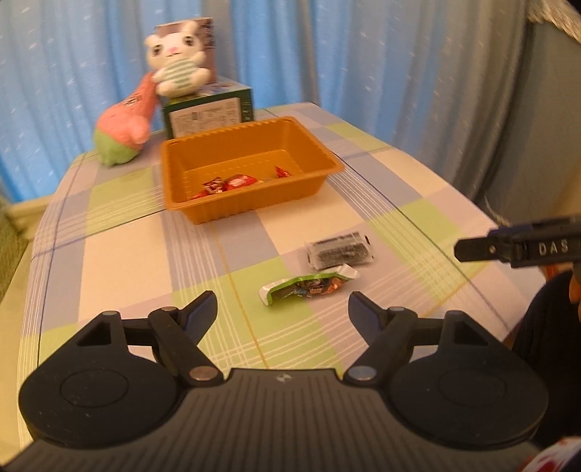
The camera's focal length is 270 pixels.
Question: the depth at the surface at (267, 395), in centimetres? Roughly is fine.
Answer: Its depth is about 5 centimeters.

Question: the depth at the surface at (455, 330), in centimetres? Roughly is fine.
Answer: Its depth is about 7 centimeters.

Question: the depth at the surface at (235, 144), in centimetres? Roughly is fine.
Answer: Its depth is about 51 centimeters.

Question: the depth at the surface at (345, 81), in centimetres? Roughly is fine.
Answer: Its depth is about 88 centimeters.

